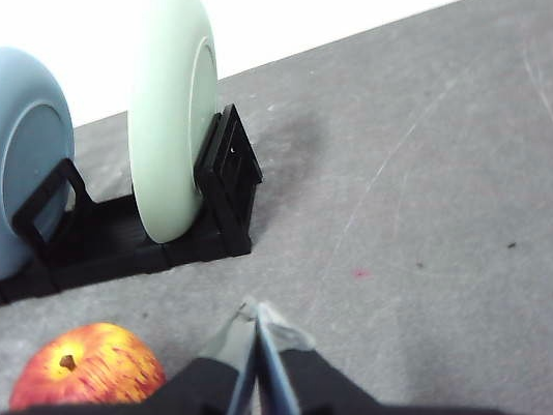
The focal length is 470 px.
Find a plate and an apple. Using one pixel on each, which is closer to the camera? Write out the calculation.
Plate: at (4, 124), depth ~ 34.2 cm
Apple: at (96, 364), depth ~ 22.6 cm
Comparison: 22.6 < 34.2
Answer: apple
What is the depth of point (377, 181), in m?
0.381
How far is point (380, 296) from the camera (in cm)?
28.4
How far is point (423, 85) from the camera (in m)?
0.489
